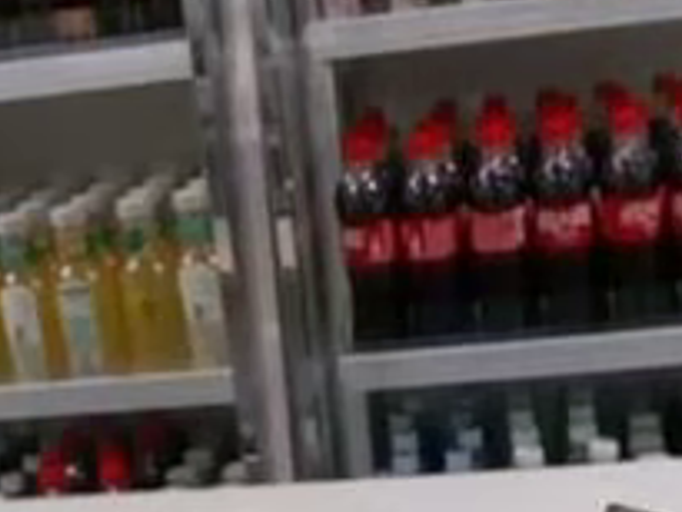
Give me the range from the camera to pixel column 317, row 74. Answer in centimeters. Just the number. 119.2
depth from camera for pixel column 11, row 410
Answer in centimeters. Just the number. 125.3
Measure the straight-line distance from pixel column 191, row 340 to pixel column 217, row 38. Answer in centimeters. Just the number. 35.0
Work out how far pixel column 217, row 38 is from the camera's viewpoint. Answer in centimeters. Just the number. 106.6
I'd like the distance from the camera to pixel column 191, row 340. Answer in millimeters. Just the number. 1235
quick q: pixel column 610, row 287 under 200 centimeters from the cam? Yes
